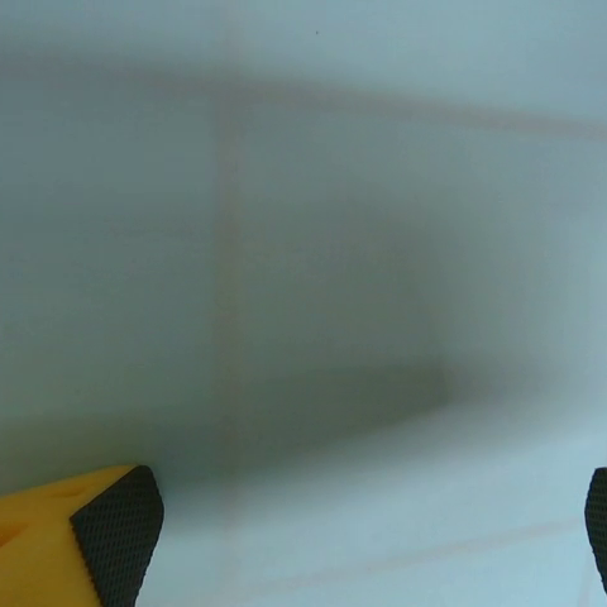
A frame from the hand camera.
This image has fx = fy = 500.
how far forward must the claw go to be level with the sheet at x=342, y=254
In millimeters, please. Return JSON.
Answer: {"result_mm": 21}
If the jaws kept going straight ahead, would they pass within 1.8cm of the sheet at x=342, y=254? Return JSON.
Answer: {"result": false}
